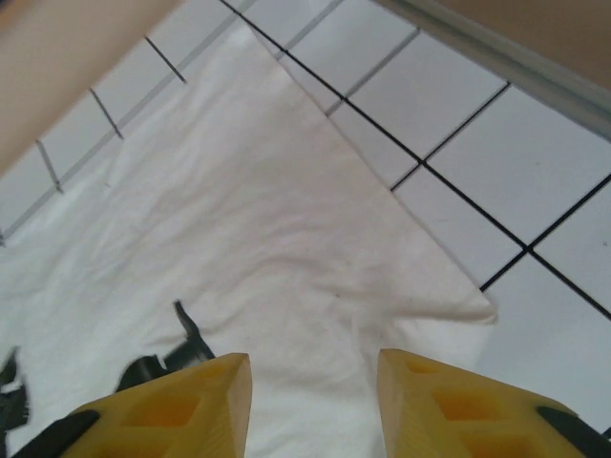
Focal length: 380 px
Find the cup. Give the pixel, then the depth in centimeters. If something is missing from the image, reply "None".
None

